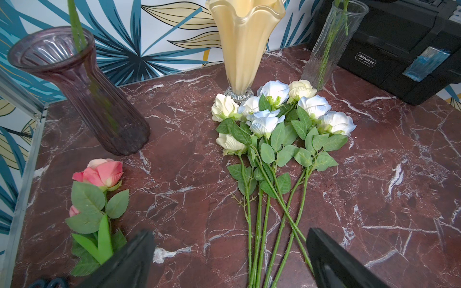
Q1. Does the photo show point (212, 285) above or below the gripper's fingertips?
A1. below

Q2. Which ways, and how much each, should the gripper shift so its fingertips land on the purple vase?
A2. left 27.3 centimetres; up 8.9 centimetres; forward 20.5 centimetres

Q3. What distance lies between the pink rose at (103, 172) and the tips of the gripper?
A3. about 31.7 centimetres

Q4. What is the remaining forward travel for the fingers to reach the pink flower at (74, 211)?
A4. about 13.9 centimetres

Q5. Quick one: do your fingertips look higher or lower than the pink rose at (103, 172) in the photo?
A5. lower

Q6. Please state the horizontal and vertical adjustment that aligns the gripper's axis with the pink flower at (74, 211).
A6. left 27.3 centimetres; down 13.9 centimetres

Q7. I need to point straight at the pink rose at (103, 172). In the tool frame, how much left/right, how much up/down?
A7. left 23.9 centimetres; down 9.5 centimetres

